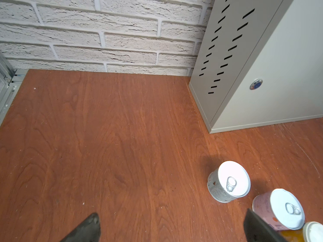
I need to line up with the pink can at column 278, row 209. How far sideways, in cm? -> Best guess: 22.5 cm right.
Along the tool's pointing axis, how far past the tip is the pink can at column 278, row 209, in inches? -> Roughly 5.6 in ahead of the tips.
